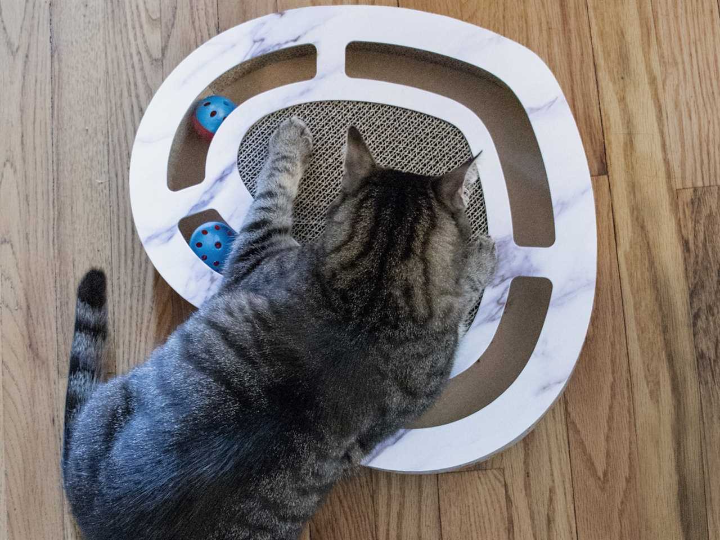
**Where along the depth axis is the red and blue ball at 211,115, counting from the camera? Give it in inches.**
29.8 in

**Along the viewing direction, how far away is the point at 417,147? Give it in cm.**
75.3 cm

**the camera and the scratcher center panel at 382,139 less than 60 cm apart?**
no

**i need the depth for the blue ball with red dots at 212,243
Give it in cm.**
74.4 cm

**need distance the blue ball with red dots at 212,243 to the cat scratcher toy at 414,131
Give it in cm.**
19.3 cm

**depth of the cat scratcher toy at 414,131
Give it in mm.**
753 mm

